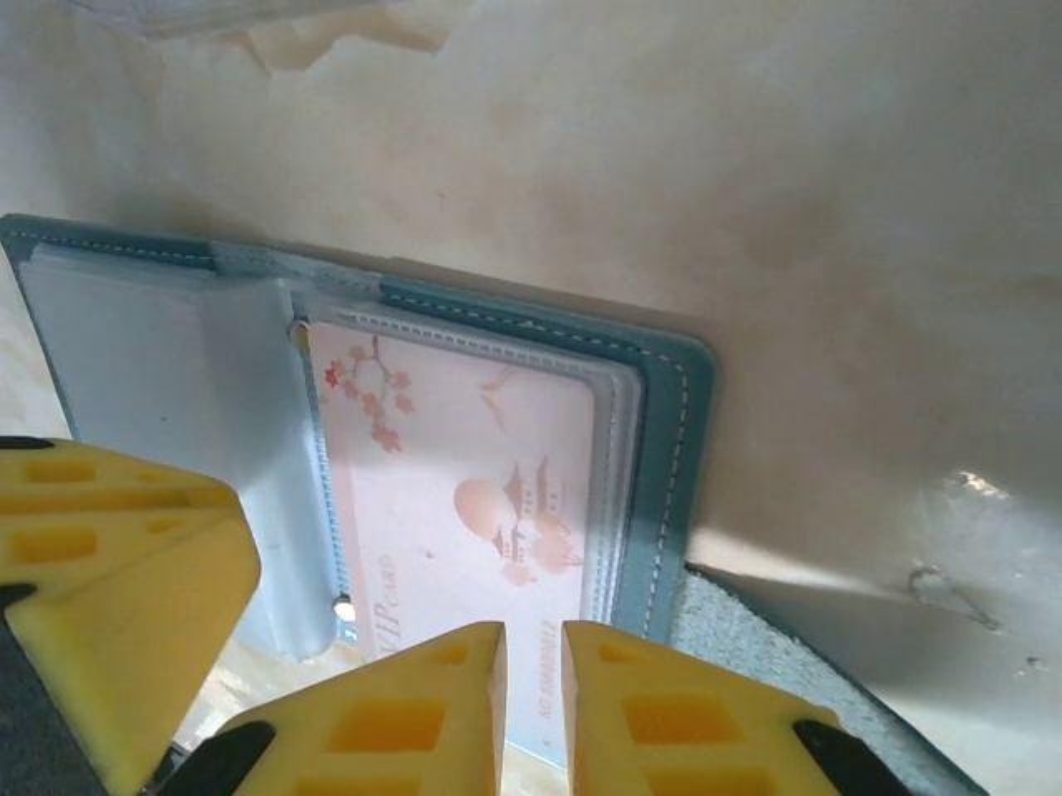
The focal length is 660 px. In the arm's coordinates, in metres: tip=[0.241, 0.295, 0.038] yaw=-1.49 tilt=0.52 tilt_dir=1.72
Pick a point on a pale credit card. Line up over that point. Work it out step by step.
Pale credit card: at (462, 451)
Where the gripper would land: (595, 567)
Offset right in the picture ≈ -0.025 m
Offset up in the picture ≈ 0.015 m
Picture right, in the arm's axes = (cos(yaw), sin(yaw)) = (cos(-1.49), sin(-1.49)) = (0.081, -0.997)
Picture up, in the arm's axes = (-sin(yaw), cos(yaw)) = (0.997, 0.081)
Move = offset right · picture right + offset up · picture up = -0.025 · (0.081, -0.997) + 0.015 · (0.997, 0.081) = (0.013, 0.026) m
New position = tip + move = (0.241, 0.295) + (0.013, 0.026) = (0.254, 0.321) m
Length of the move = √(0.013² + 0.026²) = 0.029 m
Lined up already (within 0.02 m)? 0.029 ≥ 0.02, so no
